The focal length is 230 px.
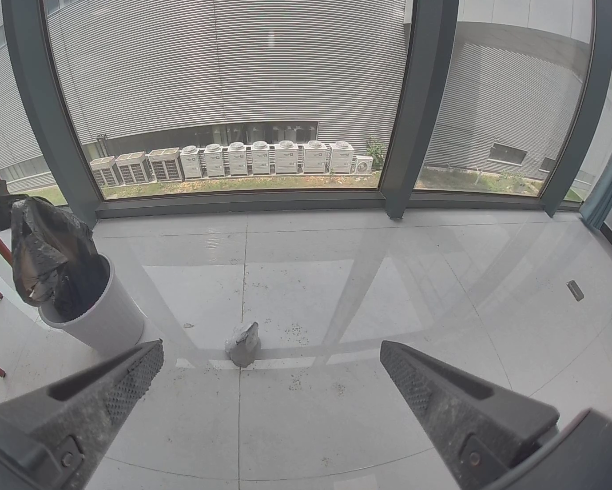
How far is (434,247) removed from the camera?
935 millimetres

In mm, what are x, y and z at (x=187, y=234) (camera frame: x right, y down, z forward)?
(-482, -42, 863)

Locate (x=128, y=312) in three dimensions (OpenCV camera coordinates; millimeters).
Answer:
(-467, 189, 494)

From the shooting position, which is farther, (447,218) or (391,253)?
(447,218)

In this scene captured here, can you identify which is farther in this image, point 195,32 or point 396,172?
point 396,172

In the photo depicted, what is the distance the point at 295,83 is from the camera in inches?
29.08

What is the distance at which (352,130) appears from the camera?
0.898m

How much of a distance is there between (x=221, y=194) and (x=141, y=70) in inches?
24.51

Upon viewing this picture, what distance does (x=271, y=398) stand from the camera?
1.645 feet

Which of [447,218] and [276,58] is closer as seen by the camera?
[276,58]

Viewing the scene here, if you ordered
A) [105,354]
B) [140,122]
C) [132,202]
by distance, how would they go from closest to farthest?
[105,354] < [140,122] < [132,202]

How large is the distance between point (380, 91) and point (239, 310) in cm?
95.4

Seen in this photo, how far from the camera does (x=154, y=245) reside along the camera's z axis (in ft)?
2.629

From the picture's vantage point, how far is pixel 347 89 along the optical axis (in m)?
0.779

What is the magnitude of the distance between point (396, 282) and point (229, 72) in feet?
3.127

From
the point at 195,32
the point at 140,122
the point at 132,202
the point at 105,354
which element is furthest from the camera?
the point at 132,202

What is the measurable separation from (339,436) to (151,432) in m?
0.447

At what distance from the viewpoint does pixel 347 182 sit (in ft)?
3.499

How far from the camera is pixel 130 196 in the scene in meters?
0.916

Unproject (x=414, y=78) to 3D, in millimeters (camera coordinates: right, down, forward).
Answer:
(425, -604, 706)

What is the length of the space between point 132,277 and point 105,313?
33.4 cm

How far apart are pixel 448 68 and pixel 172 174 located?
3.832 ft

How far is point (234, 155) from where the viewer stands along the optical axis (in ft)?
2.929
